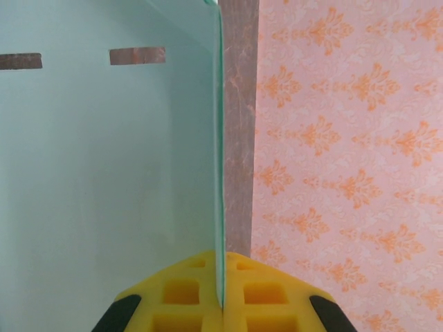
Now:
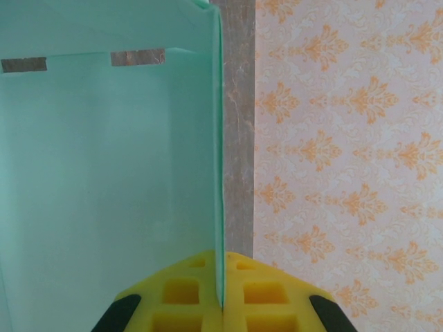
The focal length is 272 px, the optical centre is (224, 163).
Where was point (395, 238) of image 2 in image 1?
[387, 221]
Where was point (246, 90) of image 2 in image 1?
[248, 74]
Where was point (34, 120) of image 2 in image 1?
[49, 120]
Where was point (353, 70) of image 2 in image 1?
[356, 55]
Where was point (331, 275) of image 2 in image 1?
[324, 254]
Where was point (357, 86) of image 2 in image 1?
[359, 73]
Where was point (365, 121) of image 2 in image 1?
[366, 108]
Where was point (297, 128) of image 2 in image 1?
[298, 113]
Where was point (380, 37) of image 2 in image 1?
[386, 21]
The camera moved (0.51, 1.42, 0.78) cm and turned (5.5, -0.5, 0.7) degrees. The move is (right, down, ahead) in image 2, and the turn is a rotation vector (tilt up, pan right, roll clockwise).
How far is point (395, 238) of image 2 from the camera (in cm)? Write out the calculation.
Same point in image 1: (387, 221)
Lens distortion: small
Without the rotation = (387, 221) rotated by (-5.5, 0.5, -0.7) degrees = (395, 247)
Disparity in y = 247 − 238 = 9 px, too small to triangulate
Depth ≈ 36.3 cm
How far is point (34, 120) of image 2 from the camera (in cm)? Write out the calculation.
Same point in image 1: (49, 120)
Lens distortion: small
Without the rotation = (49, 120) rotated by (-5.5, 0.5, -0.7) degrees = (54, 149)
Disparity in y = 149 − 120 = 29 px
Pixels from centre = 149 − 163 = -14 px
Depth = (focal length × move down − pixels from centre × move ahead) ÷ disparity = (272 × 1.42 − (-14) × 0.78) ÷ 29 = (386.24 − (-10.92)) ÷ 29 = 397.16 ÷ 29 = 13.7 cm
